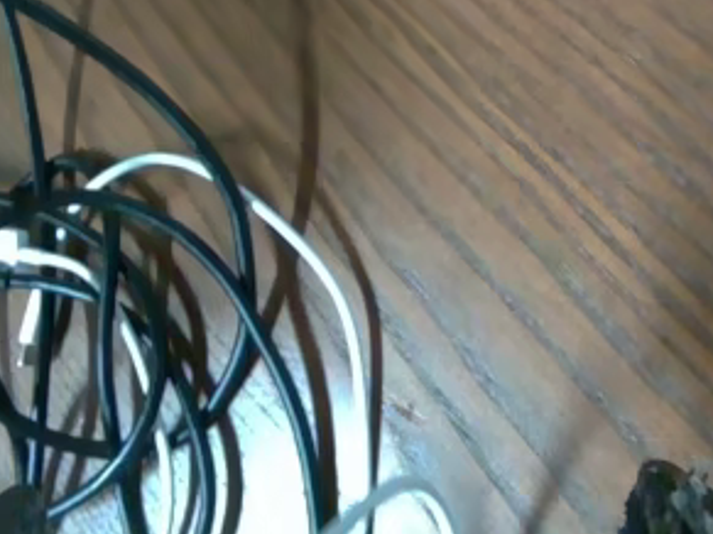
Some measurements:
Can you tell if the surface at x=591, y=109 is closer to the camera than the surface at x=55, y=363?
yes
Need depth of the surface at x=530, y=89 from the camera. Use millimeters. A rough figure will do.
190mm
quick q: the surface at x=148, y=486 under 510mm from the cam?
yes
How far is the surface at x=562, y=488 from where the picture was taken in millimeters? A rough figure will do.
180mm
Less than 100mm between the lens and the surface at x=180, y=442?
no
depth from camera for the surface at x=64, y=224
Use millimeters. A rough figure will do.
231mm
